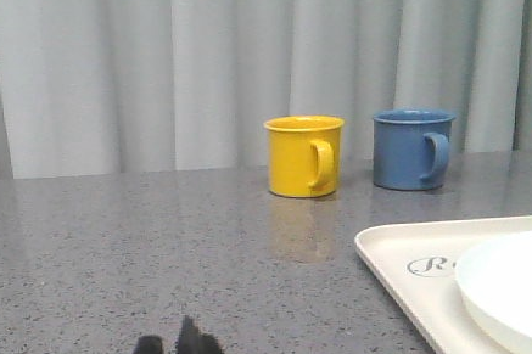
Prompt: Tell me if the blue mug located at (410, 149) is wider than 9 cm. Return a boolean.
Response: false

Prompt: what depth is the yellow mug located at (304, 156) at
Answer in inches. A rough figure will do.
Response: Estimated at 22 in.

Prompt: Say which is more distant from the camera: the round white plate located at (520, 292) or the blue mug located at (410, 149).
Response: Looks like the blue mug.

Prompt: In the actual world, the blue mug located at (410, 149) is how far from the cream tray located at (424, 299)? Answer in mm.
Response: That's roughly 251 mm.

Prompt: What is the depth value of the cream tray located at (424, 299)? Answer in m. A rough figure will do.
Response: Somewhere near 0.36 m.

